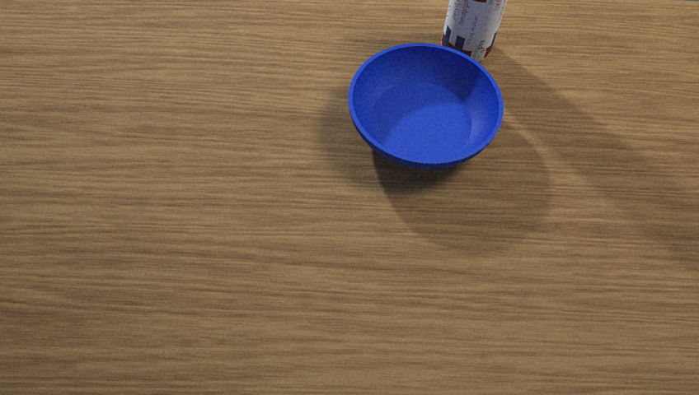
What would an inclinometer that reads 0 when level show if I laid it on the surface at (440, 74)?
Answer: about 46 degrees
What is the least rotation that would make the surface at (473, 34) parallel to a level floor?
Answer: about 90 degrees
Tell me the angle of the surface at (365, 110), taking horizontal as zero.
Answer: about 43 degrees
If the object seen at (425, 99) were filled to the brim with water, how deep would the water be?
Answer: about 31mm
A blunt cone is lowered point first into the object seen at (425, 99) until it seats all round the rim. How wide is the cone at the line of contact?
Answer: about 134mm
